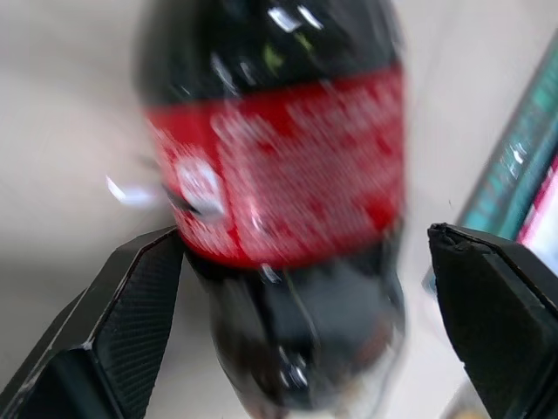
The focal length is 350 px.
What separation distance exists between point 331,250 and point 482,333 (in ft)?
0.124

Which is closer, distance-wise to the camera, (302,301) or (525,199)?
(302,301)

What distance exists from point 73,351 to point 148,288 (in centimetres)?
1.9

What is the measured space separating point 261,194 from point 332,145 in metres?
0.016

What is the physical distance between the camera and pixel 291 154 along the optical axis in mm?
61

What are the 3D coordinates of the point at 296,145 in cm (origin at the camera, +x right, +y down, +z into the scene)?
(0.4, -1.1, 6.1)

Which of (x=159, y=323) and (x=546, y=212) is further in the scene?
(x=546, y=212)

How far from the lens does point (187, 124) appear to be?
62mm

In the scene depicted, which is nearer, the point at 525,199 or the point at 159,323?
the point at 159,323

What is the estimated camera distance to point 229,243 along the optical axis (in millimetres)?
70

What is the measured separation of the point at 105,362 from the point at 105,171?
0.152 ft

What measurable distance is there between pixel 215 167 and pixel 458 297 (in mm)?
65

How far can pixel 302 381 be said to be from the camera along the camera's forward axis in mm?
83

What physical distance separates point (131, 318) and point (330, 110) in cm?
5.4

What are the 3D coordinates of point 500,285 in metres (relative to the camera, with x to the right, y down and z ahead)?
(0.045, 0.015, 0.067)

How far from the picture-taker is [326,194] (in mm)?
64

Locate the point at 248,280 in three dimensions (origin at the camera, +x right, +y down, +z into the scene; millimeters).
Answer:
(-6, 15, 74)

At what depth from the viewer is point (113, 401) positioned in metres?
0.061

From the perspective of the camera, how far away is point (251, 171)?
0.062m

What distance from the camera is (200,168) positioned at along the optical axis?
0.065 m

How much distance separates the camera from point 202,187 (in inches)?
2.66
